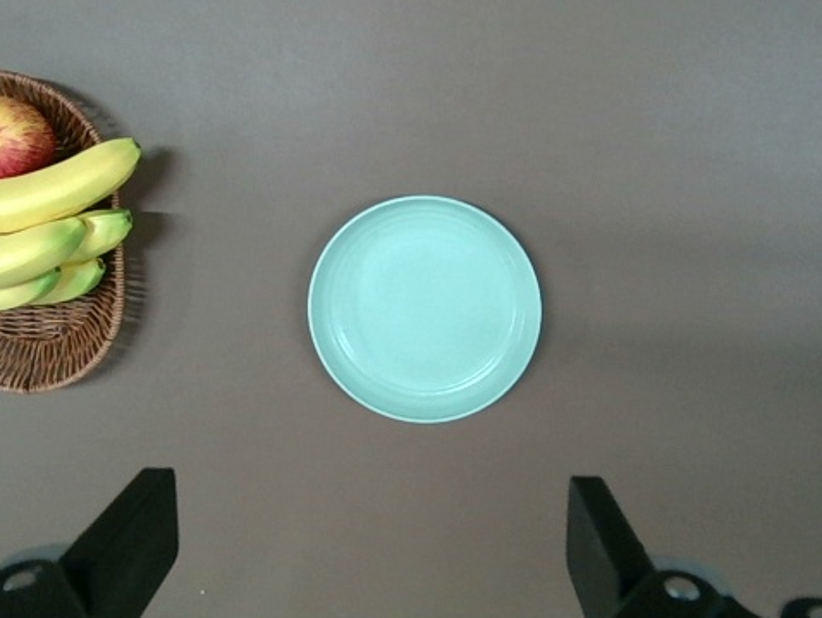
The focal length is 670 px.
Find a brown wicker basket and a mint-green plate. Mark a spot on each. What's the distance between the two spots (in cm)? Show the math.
Brown wicker basket: at (40, 348), depth: about 60.9 cm
Mint-green plate: at (427, 305), depth: about 58.8 cm
Gap in the image plane: about 35.8 cm
Depth gap = 60.9 - 58.8 = 2.1 cm
Distance = sqrt(gap in the image plane^2 + depth gap^2) = sqrt(35.8^2 + 2.1^2) = 35.9 cm
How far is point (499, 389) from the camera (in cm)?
57.9
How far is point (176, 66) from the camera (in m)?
0.567
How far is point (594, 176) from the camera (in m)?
0.564
